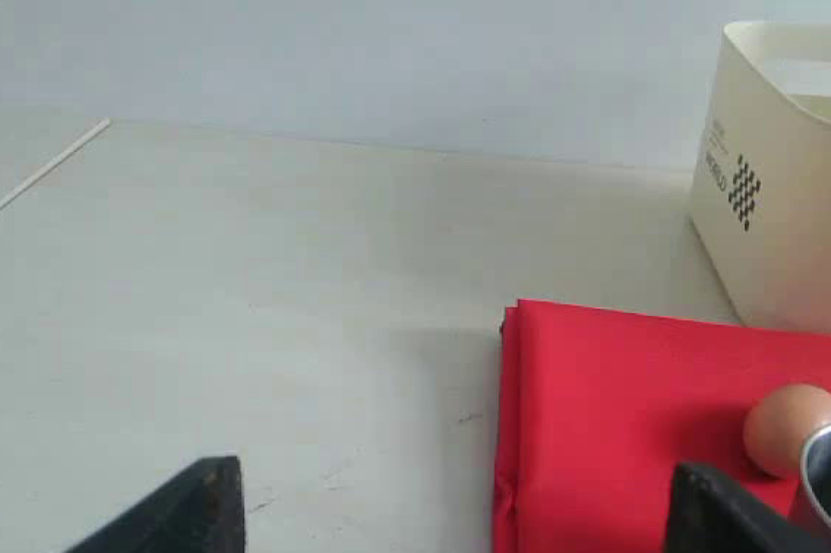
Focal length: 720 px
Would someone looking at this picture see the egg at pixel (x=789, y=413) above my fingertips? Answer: Yes
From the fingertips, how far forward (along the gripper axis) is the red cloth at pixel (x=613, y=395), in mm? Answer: 225 mm
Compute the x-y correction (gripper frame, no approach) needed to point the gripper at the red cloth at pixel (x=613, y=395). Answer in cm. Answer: Right by 8 cm, then down by 9 cm
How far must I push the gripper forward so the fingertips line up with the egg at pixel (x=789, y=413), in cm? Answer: 19 cm
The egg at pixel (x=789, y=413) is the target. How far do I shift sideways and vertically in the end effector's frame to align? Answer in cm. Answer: Right by 15 cm, then down by 8 cm
